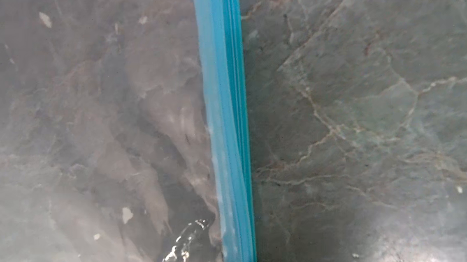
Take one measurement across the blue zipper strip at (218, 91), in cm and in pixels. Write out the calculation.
Real size ≈ 1.3 cm
Edge pixels: (204, 93), (244, 89)
Apparent size = √((244 - 204)² + (93 - 89)²) = 40 px
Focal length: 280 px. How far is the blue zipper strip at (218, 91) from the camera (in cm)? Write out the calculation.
Depth = focal length × real size / apparent size = 280 × 1.3 / 40 = 9.1 cm
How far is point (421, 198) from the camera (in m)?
0.081
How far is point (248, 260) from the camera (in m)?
0.092
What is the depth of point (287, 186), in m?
0.087
